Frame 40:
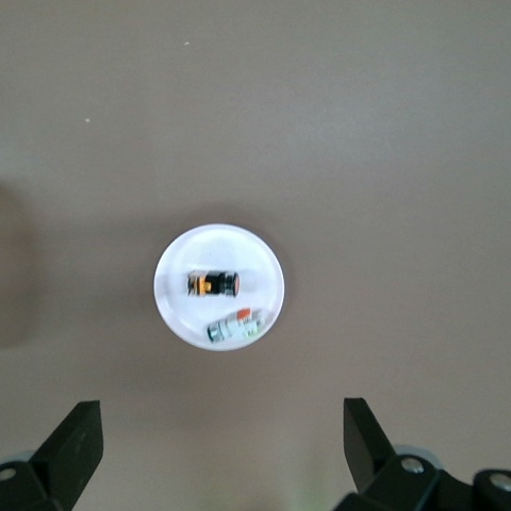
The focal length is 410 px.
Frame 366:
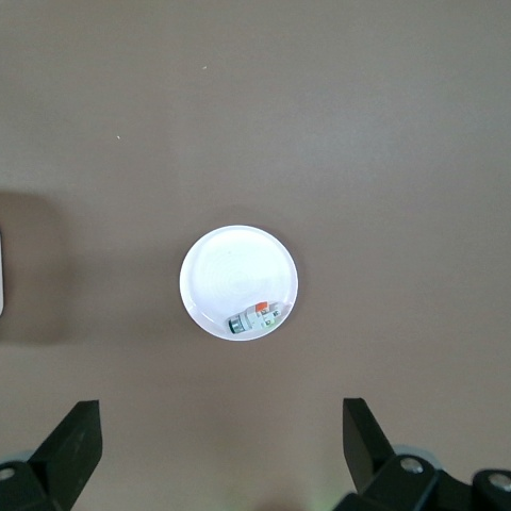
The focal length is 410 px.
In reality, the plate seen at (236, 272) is 18.5 centimeters wide.
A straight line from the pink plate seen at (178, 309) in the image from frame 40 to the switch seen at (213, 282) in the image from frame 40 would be 7.6 centimeters long.
